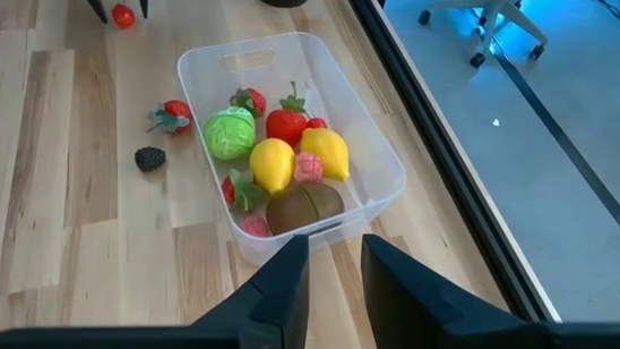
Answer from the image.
What's farther from the viewpoint: the strawberry seen at (175, 117) or the brown kiwi seen at (304, 206)? The strawberry lies farther out.
From where this photo was taken, how far away is the dark berry seen at (149, 156)? The dark berry seen at (149, 156) sits about 0.334 metres away.
depth from camera for the spot at pixel (115, 30) It's 0.441 metres away.
I'd like to know the distance between the dark berry seen at (149, 156) and the brown kiwi seen at (304, 206). Around 0.152 metres, point to point.
Is it more than 0.7 metres from the camera to the spot at pixel (508, 95)? Yes or no? yes
What is the direct line distance between the strawberry seen at (175, 117) and the spot at pixel (199, 300)? I'd say 0.173 metres.
